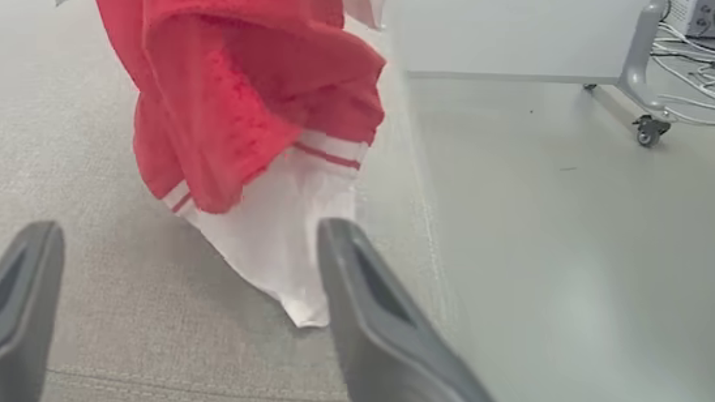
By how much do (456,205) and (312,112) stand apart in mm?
877

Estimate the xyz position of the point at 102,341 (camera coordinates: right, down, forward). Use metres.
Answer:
(-0.143, 0.081, 0.343)

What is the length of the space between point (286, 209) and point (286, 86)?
0.079 metres

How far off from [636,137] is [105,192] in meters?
1.321

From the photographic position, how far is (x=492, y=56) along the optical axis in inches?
60.85

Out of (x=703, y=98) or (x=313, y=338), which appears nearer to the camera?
(x=313, y=338)

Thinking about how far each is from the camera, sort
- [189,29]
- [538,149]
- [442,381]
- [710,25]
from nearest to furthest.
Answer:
1. [442,381]
2. [189,29]
3. [538,149]
4. [710,25]

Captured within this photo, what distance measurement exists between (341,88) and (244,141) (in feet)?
0.216

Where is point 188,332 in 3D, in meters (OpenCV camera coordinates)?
(-0.095, 0.076, 0.355)

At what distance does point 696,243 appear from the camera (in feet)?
3.840

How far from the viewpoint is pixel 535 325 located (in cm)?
94.9

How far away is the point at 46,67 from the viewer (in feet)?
2.055

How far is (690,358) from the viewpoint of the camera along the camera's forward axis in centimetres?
93.0

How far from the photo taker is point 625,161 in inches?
55.61

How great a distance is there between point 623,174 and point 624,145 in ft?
0.466

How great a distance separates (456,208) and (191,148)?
0.915 m

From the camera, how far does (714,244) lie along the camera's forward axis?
46.33 inches

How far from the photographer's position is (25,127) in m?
0.504

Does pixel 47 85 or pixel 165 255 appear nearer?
pixel 165 255

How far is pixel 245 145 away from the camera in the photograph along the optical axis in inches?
11.46

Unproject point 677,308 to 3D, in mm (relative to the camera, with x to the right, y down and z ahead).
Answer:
(443, 152, 1018)

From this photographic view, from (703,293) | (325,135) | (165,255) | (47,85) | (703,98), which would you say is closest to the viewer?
(325,135)
